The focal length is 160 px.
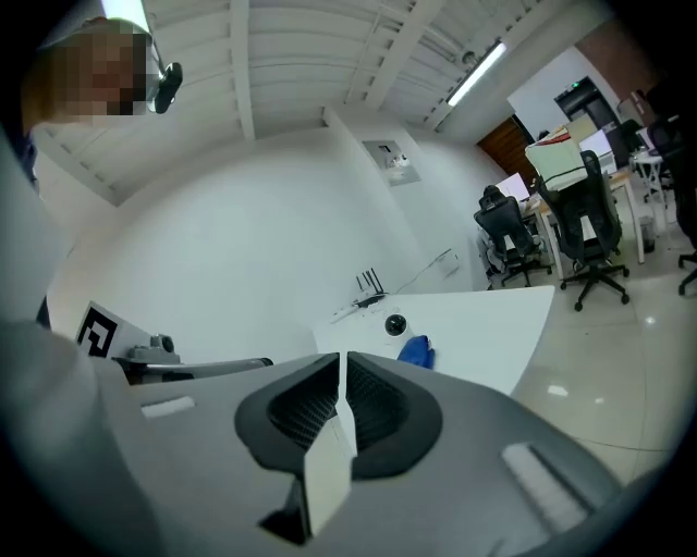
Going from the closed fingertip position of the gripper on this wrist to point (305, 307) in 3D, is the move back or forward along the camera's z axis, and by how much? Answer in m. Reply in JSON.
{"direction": "forward", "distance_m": 1.104}

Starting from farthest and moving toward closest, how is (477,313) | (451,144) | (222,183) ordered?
(451,144)
(222,183)
(477,313)

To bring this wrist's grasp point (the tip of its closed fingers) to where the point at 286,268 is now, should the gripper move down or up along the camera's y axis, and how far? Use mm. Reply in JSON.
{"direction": "up", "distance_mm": 95}

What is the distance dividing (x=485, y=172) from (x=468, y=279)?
9.757ft

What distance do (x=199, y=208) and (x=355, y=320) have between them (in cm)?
152.5

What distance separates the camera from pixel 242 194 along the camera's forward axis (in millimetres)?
1175

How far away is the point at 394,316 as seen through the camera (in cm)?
44.1

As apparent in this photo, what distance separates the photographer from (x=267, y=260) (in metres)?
1.173

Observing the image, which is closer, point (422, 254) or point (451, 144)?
point (422, 254)

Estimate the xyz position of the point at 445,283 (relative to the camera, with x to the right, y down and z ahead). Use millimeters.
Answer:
(929, 92, 1392)

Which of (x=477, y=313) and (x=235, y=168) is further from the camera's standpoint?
(x=235, y=168)

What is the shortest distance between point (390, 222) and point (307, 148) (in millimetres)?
1139

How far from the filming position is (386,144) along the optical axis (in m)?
1.455

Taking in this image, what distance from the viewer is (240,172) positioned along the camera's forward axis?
1189 mm

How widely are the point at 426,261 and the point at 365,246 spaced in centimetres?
55.8

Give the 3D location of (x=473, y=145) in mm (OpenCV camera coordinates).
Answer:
(2992, -3032, 2695)

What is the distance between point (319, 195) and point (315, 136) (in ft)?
2.652

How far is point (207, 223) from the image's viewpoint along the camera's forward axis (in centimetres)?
106.2

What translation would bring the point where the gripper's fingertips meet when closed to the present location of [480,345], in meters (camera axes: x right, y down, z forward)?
(0.304, 0.106, 0.180)

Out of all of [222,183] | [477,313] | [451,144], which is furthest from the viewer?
[451,144]

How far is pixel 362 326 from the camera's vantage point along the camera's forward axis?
2.641ft

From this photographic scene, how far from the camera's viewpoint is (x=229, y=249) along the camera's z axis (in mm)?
1095

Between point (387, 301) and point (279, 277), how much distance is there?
0.793 metres

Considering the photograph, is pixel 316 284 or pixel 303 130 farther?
pixel 303 130

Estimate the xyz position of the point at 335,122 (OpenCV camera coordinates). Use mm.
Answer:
(-110, -1638, 1404)

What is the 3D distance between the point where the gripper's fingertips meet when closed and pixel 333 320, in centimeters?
107.3

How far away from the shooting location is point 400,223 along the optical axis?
1.410 metres
